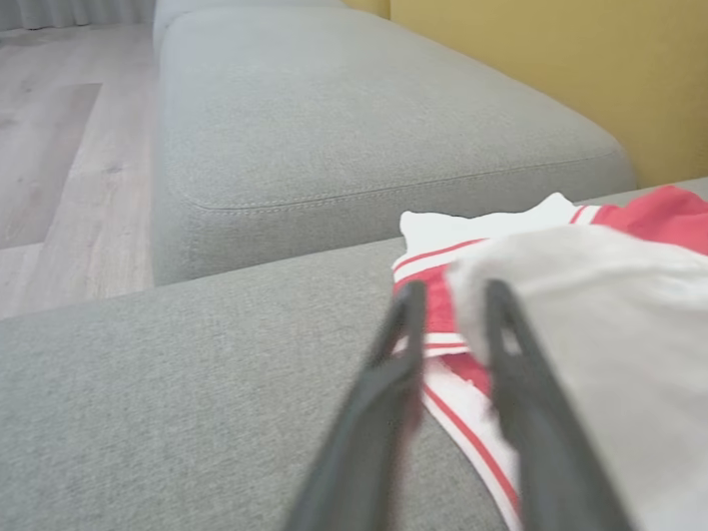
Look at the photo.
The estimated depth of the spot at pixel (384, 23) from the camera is 120.2 cm.
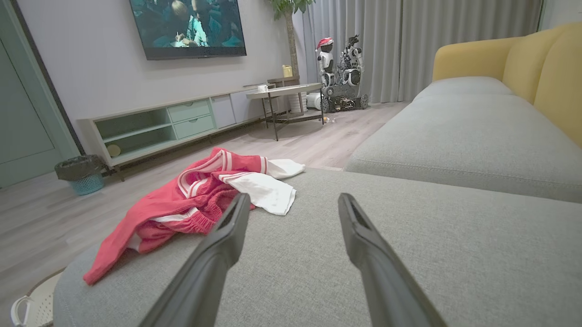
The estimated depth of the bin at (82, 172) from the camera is 150.0 cm.
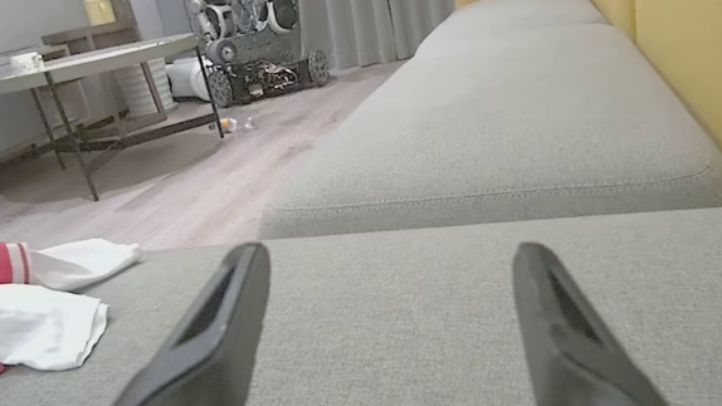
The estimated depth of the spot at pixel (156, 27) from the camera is 408.4 cm.
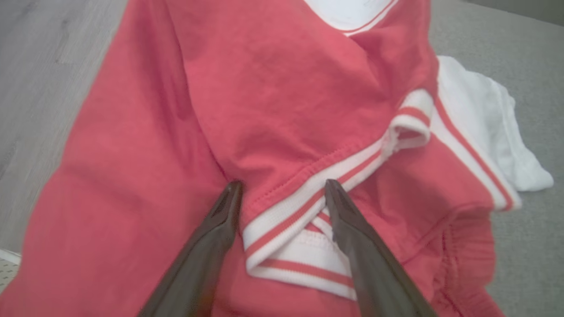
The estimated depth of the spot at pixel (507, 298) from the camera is 10.8 cm.
